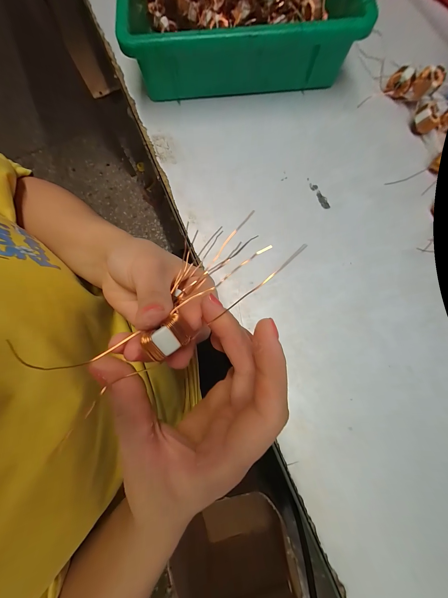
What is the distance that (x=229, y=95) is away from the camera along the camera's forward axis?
0.856 feet

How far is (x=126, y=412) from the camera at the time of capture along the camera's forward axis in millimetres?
103

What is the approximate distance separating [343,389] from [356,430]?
34mm

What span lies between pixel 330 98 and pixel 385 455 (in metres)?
0.38

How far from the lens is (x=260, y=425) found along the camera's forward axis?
9.8cm

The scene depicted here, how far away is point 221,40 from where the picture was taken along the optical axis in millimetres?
202

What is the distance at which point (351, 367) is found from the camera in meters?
0.20

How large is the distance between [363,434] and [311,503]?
0.232ft

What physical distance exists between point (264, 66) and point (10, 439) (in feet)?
1.27

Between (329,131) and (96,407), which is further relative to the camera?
(329,131)

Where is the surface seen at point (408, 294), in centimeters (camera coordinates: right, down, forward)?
(17.9, -0.4, 21.0)

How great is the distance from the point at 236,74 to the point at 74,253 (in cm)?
25.2

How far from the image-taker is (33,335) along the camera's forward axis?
15.5 centimetres

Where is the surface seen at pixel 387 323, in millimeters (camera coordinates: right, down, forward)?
(155, 23, 205)

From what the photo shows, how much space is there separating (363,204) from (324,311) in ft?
0.42

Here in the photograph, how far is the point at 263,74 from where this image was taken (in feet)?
0.78

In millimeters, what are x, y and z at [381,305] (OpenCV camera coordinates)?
(152, 7, 209)

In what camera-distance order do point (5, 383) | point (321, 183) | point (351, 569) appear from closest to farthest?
point (5, 383), point (351, 569), point (321, 183)

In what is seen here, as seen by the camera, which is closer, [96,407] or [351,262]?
[96,407]

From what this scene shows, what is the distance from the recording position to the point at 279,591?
0.57 m

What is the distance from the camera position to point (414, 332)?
0.660 ft

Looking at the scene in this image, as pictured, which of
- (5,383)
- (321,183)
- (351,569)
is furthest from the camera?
(321,183)

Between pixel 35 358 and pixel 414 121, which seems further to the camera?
pixel 414 121
